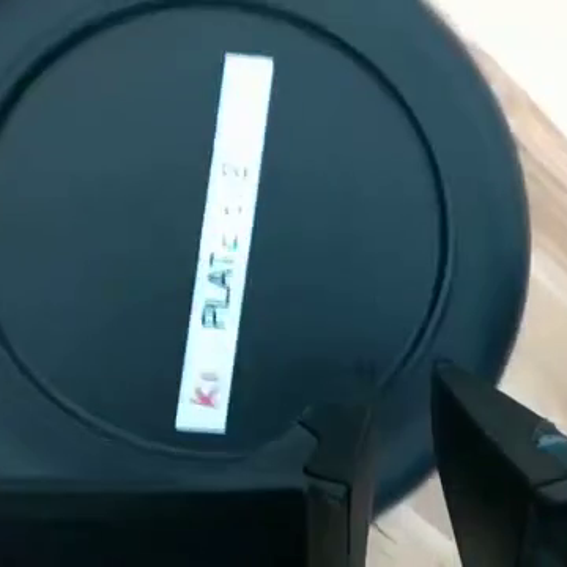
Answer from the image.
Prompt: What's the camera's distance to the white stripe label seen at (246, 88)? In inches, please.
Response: Approximately 5.3 in

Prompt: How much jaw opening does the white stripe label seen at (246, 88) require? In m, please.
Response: Approximately 0.013 m

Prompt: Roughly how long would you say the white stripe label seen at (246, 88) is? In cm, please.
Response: Approximately 10.0 cm

